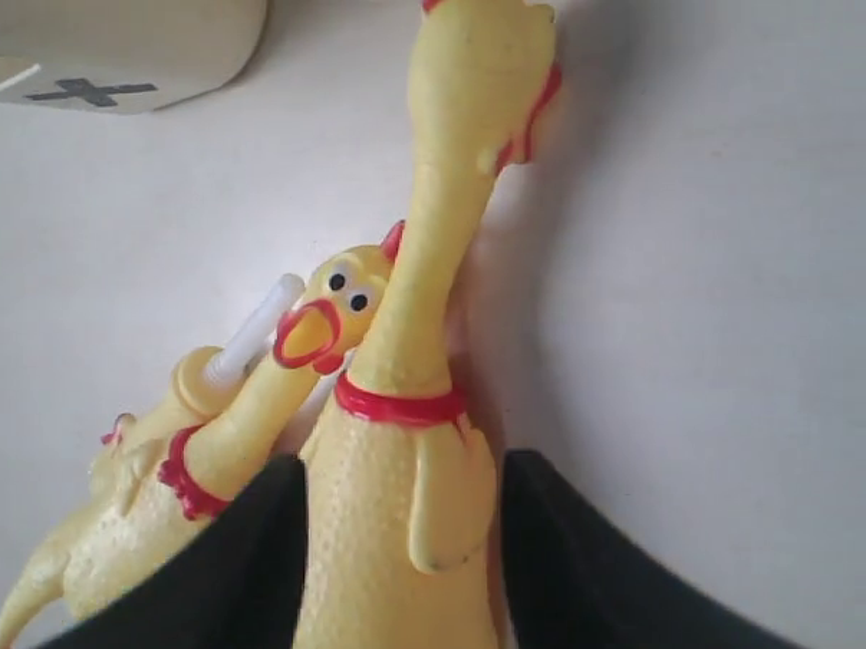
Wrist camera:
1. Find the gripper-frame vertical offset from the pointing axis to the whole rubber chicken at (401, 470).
The gripper should go 0.056 m down.
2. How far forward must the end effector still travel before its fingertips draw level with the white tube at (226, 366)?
0.219 m along the approach axis.
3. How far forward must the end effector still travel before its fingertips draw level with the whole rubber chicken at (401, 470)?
0.096 m along the approach axis.
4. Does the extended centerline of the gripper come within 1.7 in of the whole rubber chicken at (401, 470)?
No
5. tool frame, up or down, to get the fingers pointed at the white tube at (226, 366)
You'd move down.
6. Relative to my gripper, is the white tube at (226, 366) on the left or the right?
left
